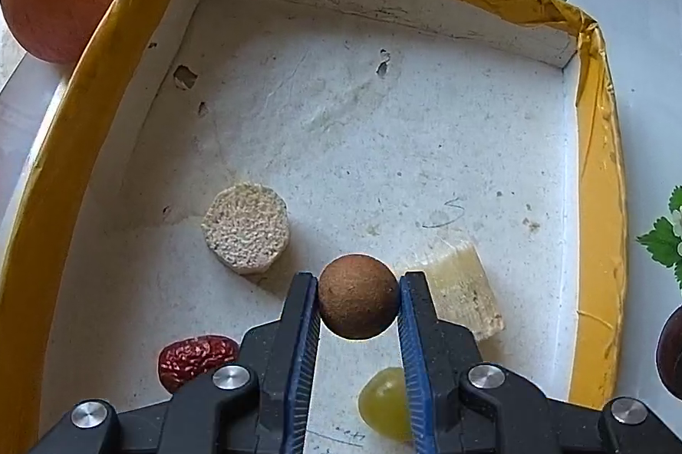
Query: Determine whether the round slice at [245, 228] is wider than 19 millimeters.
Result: yes
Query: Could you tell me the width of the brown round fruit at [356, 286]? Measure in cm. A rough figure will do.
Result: 2 centimeters
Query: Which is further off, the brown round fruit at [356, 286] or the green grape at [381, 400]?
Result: the green grape
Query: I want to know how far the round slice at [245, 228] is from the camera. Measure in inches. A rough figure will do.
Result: 6 inches
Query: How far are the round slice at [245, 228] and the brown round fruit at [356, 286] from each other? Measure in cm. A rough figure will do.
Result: 6 centimeters
